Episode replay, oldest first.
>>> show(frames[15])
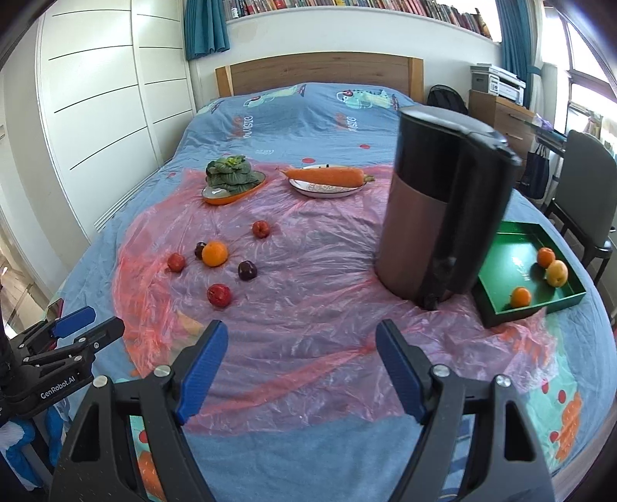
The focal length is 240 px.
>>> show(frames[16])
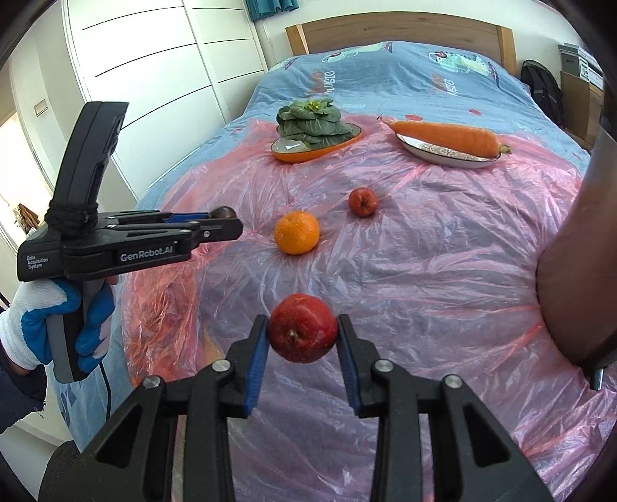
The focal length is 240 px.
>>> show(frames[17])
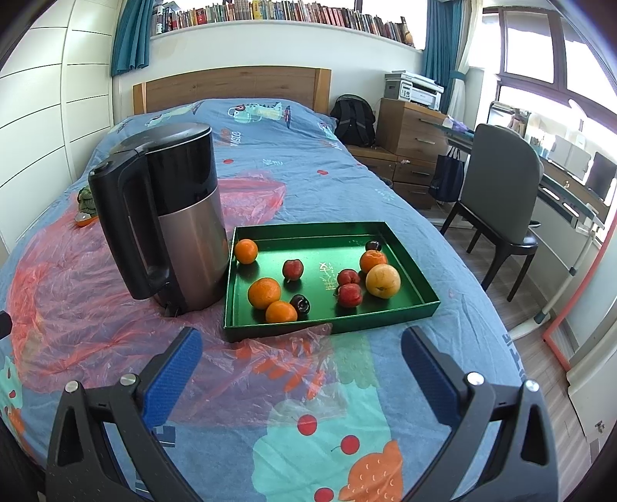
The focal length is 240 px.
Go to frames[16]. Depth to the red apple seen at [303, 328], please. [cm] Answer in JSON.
{"estimate_cm": 9.9}
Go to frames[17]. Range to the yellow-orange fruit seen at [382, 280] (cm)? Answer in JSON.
{"estimate_cm": 32.0}
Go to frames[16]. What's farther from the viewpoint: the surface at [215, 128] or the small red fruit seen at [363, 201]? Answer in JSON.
{"estimate": "surface at [215, 128]"}
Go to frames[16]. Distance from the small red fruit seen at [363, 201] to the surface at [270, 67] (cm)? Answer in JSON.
{"estimate_cm": 188.4}
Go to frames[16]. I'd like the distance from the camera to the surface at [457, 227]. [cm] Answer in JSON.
{"estimate_cm": 18.9}
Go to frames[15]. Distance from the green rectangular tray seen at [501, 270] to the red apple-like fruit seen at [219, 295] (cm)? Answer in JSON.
{"estimate_cm": 46.8}
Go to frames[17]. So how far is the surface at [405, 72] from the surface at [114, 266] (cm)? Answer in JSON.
{"estimate_cm": 197.5}
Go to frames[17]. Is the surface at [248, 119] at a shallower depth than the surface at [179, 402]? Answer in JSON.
{"estimate": false}
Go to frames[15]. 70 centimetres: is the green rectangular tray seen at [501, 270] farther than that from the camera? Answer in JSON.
{"estimate": false}
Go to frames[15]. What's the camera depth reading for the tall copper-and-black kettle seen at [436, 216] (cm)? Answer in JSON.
{"estimate_cm": 21.8}
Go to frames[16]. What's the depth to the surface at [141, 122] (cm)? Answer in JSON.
{"estimate_cm": 72.5}
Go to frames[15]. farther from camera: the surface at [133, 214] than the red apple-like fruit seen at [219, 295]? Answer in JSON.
{"estimate": true}
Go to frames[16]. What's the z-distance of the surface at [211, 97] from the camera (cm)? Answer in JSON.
{"estimate_cm": 103.0}
